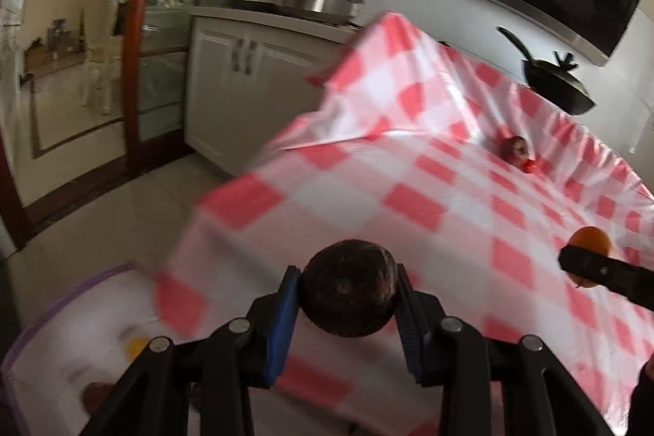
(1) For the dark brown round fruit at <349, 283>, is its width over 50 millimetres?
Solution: No
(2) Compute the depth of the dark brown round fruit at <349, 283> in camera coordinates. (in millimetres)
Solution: 99 millimetres
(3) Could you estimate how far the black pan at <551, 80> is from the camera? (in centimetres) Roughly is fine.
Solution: 60 centimetres
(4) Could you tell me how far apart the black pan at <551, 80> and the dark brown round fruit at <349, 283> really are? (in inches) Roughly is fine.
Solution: 35 inches
